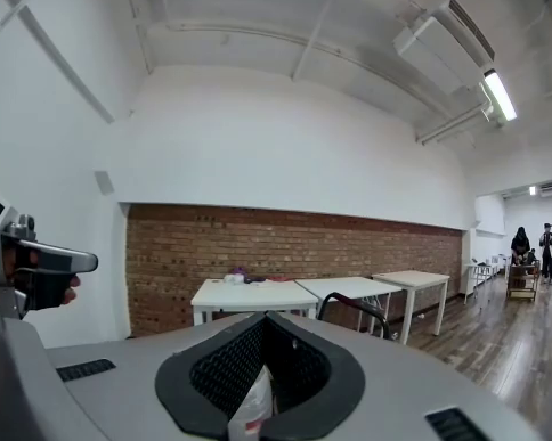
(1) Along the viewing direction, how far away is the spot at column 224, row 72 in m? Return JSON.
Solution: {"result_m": 1.57}
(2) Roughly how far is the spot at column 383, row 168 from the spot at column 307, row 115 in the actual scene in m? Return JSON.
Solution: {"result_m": 1.12}
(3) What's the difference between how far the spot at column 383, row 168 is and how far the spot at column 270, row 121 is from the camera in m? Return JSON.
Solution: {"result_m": 0.31}
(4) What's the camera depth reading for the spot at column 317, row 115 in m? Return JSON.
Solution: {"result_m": 1.78}
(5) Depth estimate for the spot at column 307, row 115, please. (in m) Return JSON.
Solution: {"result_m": 1.75}
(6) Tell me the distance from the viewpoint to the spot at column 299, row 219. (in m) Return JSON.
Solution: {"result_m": 1.72}
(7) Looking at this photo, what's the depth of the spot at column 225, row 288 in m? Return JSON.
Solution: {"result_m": 1.18}
